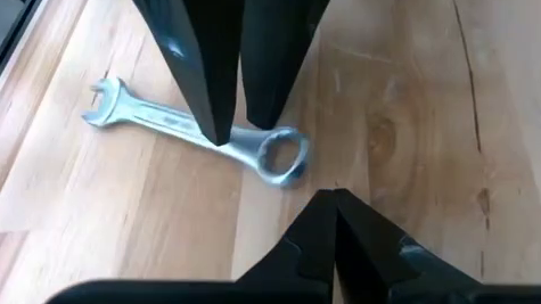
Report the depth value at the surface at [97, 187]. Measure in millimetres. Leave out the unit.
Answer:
150
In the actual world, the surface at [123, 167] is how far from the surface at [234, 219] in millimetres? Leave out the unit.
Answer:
51
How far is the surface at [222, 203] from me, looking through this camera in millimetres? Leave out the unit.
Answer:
137
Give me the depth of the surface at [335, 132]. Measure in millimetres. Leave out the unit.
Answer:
138
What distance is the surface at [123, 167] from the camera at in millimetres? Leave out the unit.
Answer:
151
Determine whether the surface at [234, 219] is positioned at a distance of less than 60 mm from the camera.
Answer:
Nope.
